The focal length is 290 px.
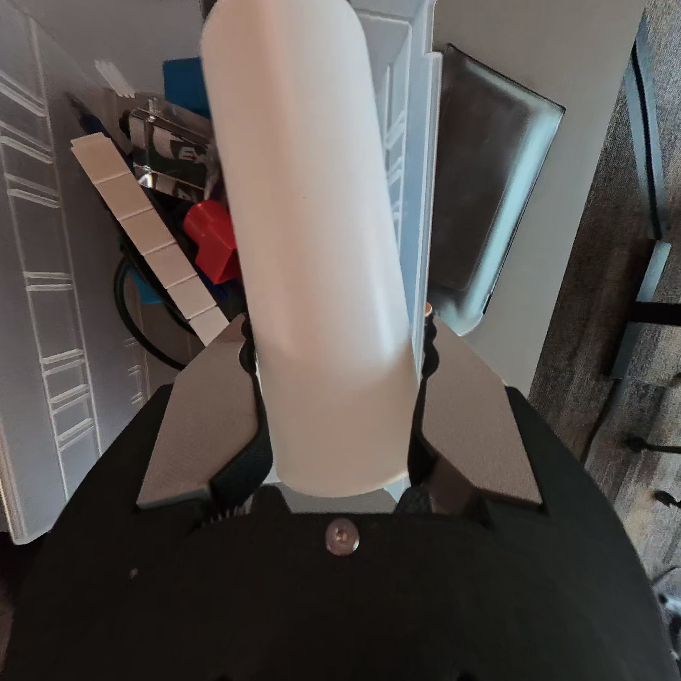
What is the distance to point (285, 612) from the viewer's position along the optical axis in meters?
0.04

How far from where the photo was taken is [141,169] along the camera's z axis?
0.18 m

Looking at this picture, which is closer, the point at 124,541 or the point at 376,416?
the point at 124,541

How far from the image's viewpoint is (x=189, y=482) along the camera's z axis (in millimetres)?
62

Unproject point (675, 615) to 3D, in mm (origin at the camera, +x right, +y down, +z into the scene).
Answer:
(1879, 1541, 1601)

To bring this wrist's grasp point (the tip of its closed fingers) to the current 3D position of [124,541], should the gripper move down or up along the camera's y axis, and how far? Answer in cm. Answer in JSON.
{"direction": "down", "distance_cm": 5.1}

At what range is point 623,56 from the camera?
0.800 feet

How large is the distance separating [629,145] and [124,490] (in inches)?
64.51

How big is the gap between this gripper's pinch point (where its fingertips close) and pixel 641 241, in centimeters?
157.3

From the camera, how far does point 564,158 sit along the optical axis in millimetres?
254

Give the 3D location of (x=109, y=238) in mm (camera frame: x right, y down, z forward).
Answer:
(-161, -71, 199)

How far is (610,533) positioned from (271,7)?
164mm

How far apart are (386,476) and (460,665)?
0.244ft

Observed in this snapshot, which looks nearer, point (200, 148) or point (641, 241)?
point (200, 148)

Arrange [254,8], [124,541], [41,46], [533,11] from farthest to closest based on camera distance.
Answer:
[533,11] → [41,46] → [254,8] → [124,541]

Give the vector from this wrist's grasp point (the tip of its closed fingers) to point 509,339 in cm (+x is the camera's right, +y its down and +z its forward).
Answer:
(16.6, 1.3, 12.8)

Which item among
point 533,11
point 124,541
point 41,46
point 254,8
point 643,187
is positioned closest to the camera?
point 124,541

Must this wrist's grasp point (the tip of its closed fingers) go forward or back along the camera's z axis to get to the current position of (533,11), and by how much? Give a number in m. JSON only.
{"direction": "forward", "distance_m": 0.074}

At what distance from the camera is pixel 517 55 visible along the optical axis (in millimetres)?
232

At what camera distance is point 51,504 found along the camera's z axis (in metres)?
0.16

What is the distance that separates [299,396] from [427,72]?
16.1 centimetres

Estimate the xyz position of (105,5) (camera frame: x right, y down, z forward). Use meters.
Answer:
(-0.117, -0.166, 0.142)

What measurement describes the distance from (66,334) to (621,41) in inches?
18.75

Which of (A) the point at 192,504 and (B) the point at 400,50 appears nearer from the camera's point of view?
(A) the point at 192,504

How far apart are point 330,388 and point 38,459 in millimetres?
173

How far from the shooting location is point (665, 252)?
1105 millimetres

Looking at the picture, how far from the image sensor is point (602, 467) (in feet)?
4.38
